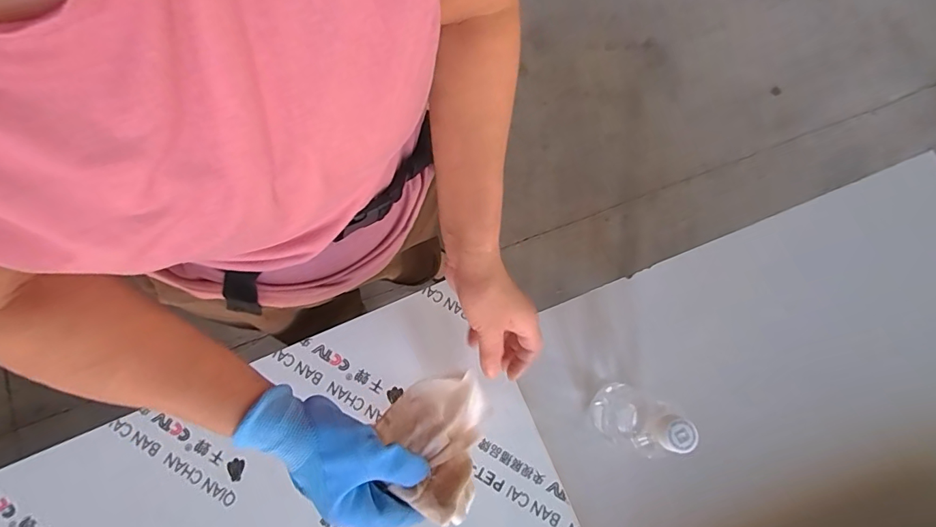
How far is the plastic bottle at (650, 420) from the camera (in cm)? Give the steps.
Endpoints: (593, 398), (694, 449)
Real span: about 12.0 cm
Span in pixels = sqrt((694 - 593)^2 + (449 - 398)^2) = 113 px
Focal length: about 450 px
Distance from the camera = focal length * real span / span in pixels = 450 * 12.0 / 113 = 47.8 cm
